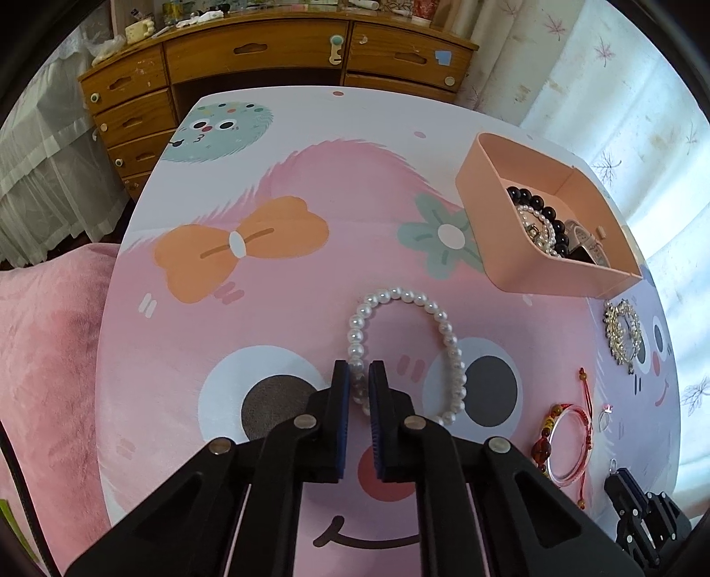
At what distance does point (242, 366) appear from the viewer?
0.409 ft

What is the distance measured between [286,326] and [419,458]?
0.093 m

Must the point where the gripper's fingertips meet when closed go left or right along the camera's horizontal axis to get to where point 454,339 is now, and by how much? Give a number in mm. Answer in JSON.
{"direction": "right", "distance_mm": 56}

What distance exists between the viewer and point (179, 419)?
10.8cm

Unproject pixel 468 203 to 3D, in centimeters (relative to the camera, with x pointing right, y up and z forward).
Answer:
(8.8, 7.4, 18.7)

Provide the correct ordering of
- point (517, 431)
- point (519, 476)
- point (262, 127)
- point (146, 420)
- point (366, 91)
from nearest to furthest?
point (519, 476) → point (146, 420) → point (517, 431) → point (262, 127) → point (366, 91)

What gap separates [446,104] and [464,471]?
398mm

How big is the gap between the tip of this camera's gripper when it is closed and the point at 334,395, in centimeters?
3.6

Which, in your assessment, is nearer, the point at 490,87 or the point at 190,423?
the point at 190,423

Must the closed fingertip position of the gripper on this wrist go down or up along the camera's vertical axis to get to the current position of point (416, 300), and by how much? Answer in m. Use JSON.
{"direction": "up", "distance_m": 0.035}

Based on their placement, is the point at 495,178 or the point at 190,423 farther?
the point at 495,178

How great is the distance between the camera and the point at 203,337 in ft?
0.417

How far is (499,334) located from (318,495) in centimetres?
13.7

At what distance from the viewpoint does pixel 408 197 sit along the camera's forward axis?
7.34 inches

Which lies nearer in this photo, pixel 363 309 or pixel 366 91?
pixel 363 309

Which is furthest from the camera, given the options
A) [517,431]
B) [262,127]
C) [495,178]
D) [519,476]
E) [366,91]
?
[366,91]

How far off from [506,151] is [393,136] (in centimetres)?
10.7

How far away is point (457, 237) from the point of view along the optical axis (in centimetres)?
17.8

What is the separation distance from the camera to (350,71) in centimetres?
54.0

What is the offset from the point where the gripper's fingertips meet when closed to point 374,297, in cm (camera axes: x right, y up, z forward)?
(1.2, 3.7, 1.7)

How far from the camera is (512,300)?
16.4cm

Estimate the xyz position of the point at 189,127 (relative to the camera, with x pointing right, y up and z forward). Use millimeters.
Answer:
(-166, 176, 197)

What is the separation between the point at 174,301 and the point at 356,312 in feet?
0.342

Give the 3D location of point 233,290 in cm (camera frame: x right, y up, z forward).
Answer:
(-6.6, 0.6, 14.0)

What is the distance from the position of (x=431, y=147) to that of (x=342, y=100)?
4.60 inches

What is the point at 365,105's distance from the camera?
0.243 meters

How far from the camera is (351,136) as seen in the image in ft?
0.692
